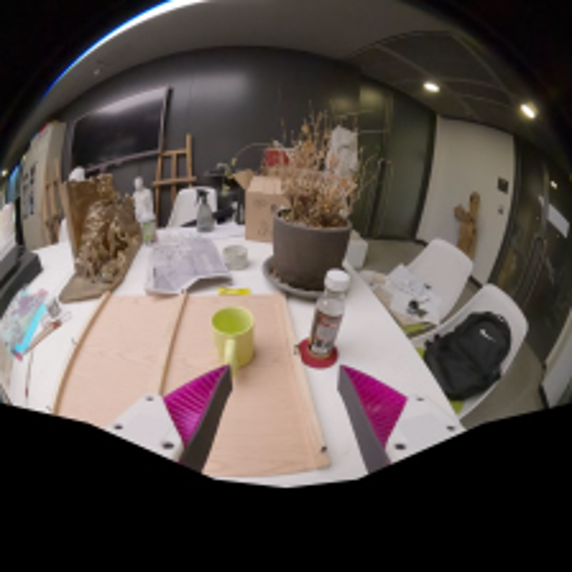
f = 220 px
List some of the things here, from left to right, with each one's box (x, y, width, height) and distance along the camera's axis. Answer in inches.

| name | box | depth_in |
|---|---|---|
| wooden board | [54, 294, 275, 184] | 15.7 |
| newspaper | [146, 232, 84, 62] | 28.0 |
| wooden easel | [153, 133, 44, 87] | 79.2 |
| white chair | [169, 186, 48, 41] | 66.1 |
| clear plastic bottle | [197, 189, 17, 43] | 38.1 |
| yellow-green mug | [212, 306, 43, 67] | 17.4 |
| cardboard box | [245, 176, 44, 67] | 33.4 |
| potted dried plant | [266, 112, 102, 179] | 21.3 |
| red coaster | [299, 340, 41, 30] | 17.6 |
| clear plastic bottle | [309, 271, 41, 87] | 15.3 |
| white chair | [406, 237, 66, 82] | 44.3 |
| brown sculpture | [455, 192, 25, 68] | 93.3 |

